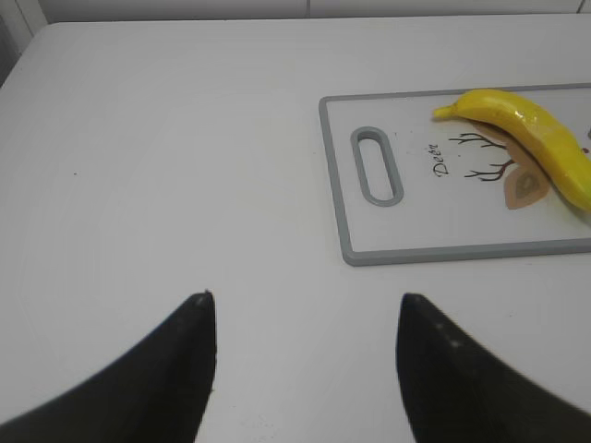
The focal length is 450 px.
Prompt: If the two vertical halves of the frame changed places, would the cutting board at (428, 189) be found to the right of the centre line?
Response: no

Prompt: Is the cutting board at (428, 189) farther from the left or right edge of the photo?
Response: left

